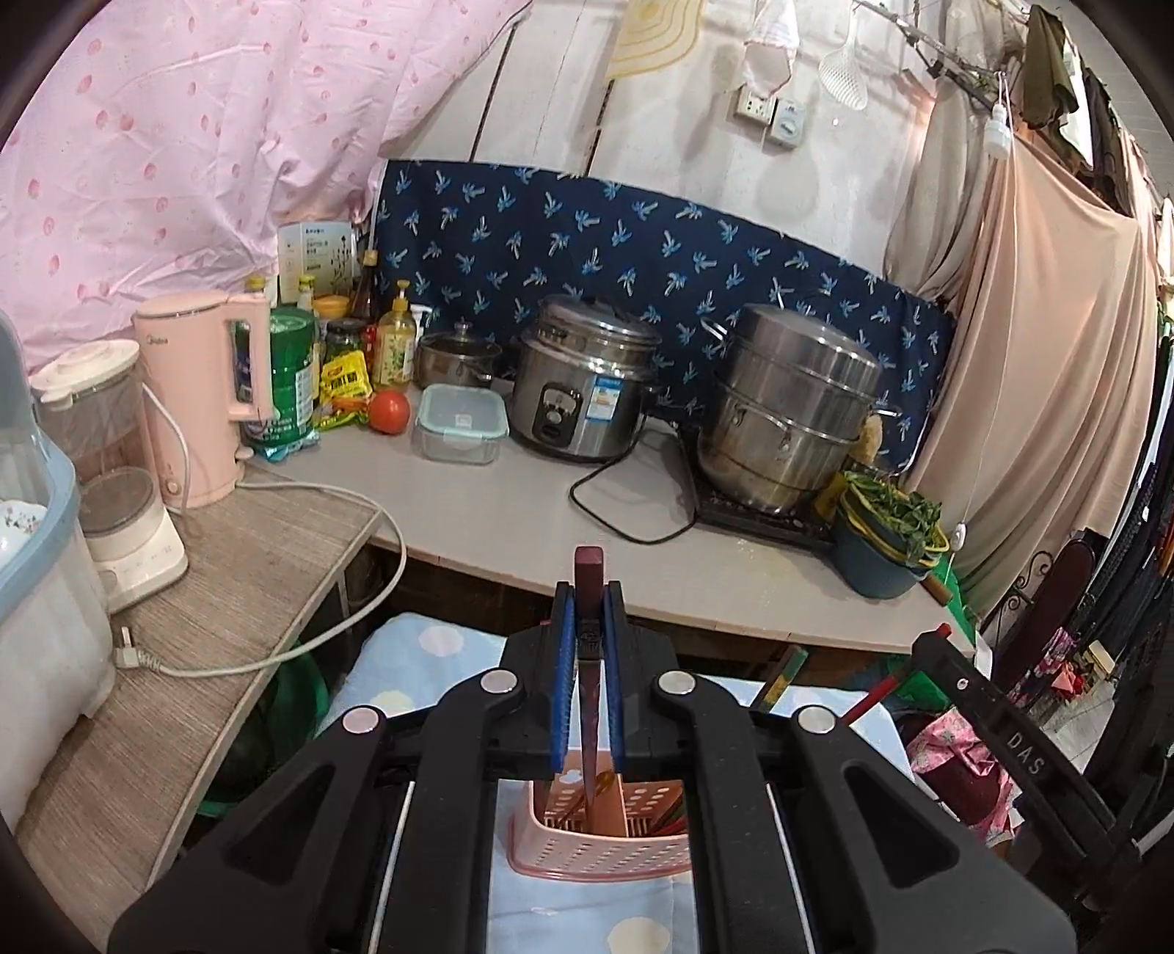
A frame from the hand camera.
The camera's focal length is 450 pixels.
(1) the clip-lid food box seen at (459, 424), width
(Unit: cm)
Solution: Probably around 14.9 centimeters.
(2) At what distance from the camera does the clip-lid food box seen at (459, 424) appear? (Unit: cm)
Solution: It's roughly 67.6 centimeters from the lens.
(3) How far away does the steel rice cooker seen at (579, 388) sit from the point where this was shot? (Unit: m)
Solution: 0.723 meters, roughly.
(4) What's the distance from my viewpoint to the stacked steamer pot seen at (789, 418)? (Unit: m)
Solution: Around 0.644 meters.
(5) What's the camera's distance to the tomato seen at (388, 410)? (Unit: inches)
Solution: 27.6 inches from the camera.
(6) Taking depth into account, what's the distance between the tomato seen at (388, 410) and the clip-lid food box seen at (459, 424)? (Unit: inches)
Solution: That's roughly 5.6 inches.
